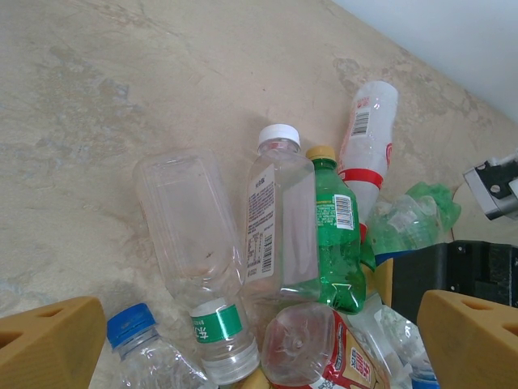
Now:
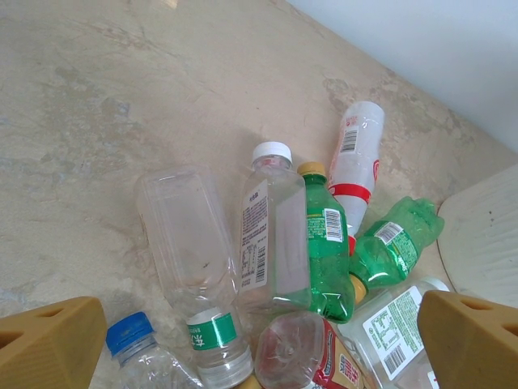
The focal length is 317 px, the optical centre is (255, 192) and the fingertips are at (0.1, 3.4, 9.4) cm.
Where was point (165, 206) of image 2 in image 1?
[166, 193]
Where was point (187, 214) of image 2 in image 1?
[189, 201]
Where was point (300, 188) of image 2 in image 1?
[309, 173]
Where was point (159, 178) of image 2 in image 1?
[159, 163]
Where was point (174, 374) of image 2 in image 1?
[177, 367]
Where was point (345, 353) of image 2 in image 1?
[356, 347]
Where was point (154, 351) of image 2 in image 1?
[156, 343]
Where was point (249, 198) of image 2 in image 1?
[255, 184]
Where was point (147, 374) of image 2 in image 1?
[148, 368]
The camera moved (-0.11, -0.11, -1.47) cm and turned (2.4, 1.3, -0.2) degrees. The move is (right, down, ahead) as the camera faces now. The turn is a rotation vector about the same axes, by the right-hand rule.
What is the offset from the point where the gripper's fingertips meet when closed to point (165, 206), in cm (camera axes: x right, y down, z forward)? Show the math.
In image 1: (166, 193)
Lens distortion: small
Without the rotation = (166, 193) rotated by (-2.4, -1.3, 0.2) degrees = (158, 206)
Disparity in x = 158 - 165 = -7 px, too small to triangulate
Depth by eye ~ 22.5 cm
Right of the camera = (x - centre x) * depth / focal length = (165 - 255) * 22.5 / 317 = -6.4 cm
Down from the camera = (y - centre y) * depth / focal length = (206 - 192) * 22.5 / 317 = 1.0 cm
Offset = (right, down, depth) - fingertips = (-6.4, 1.0, 22.5) - (0.1, 3.4, 9.4) = (-6.5, -2.4, 13.1) cm
Is that point where the fingertips would close? no
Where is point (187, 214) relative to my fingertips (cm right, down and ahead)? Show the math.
In image 1: (189, 201)
Lens distortion: small
Without the rotation = (189, 201) rotated by (-2.4, -1.3, 0.2) degrees = (181, 214)
Disparity in x = 181 - 187 = -6 px, too small to triangulate
Depth by eye ~ 22.8 cm
Right of the camera = (x - centre x) * depth / focal length = (187 - 255) * 22.8 / 317 = -4.9 cm
Down from the camera = (y - centre y) * depth / focal length = (214 - 192) * 22.8 / 317 = 1.6 cm
Offset = (right, down, depth) - fingertips = (-4.9, 1.6, 22.8) - (0.1, 3.4, 9.4) = (-5.0, -1.8, 13.4) cm
Is that point where the fingertips would close? no
